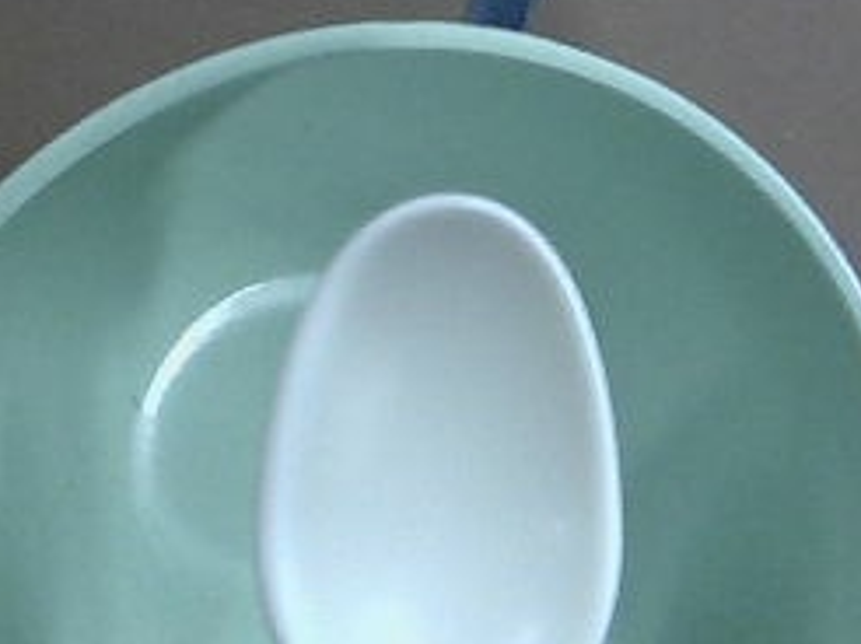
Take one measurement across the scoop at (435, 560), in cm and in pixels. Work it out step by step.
Physical span ≈ 3.4 cm
Edge pixels: (260, 560), (617, 560)
Apparent span = 617 - 260 = 357 px
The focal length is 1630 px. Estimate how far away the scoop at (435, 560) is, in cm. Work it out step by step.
Distance = focal length × physical span / apparent span = 1630 × 3.4 / 357 = 15.5 cm
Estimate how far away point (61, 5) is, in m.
0.229
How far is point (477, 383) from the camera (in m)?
0.159
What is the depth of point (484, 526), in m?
0.153
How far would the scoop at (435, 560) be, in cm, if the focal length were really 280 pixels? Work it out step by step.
Distance = focal length × physical span / apparent span = 280 × 3.4 / 357 = 2.7 cm
